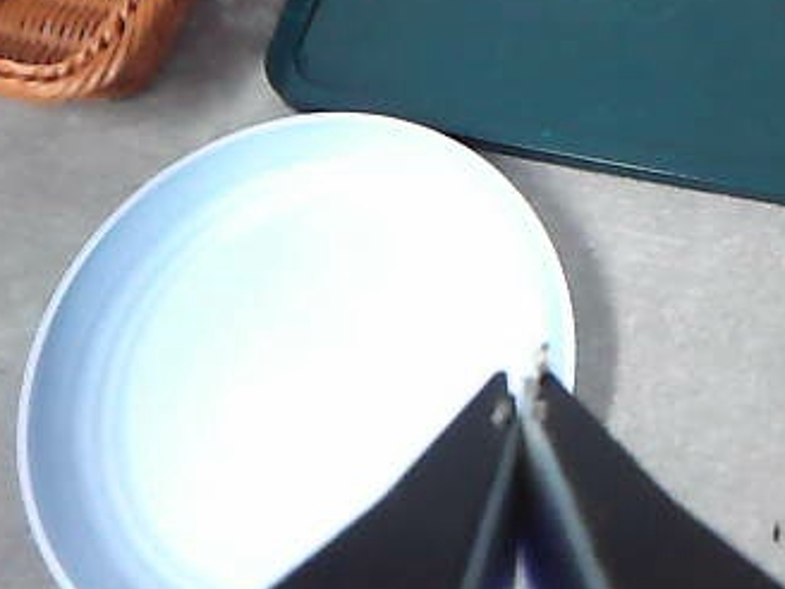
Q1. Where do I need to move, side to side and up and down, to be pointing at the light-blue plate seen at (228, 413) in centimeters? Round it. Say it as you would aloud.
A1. Left eleven centimetres; down fifteen centimetres.

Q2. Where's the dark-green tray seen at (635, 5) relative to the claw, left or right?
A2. Right.

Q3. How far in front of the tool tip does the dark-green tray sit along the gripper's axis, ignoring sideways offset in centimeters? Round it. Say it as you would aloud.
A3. Thirty-one centimetres.

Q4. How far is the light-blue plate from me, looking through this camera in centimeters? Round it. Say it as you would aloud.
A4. Thirty-nine centimetres.

